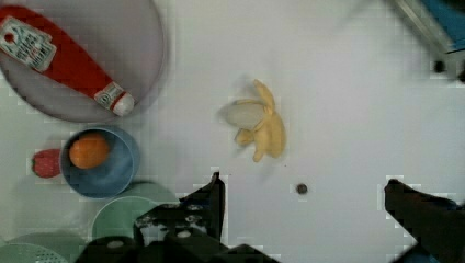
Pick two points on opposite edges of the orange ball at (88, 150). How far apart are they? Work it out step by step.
Real size ≈ 4.6 cm
Endpoints: (81, 136), (96, 166)
Size in the image = √((96 - 81)² + (166 - 136)²) = 34 px
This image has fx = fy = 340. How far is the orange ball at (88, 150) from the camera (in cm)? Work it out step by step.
Distance from the camera = focal length × real size / size in the image = 340 × 4.6 / 34 = 46.0 cm
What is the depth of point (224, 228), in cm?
52.6
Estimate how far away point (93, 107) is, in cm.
48.3
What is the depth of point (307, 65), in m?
0.540
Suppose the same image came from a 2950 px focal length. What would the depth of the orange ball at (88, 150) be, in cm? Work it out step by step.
Distance from the camera = focal length × real size / size in the image = 2950 × 4.6 / 34 = 399.1 cm
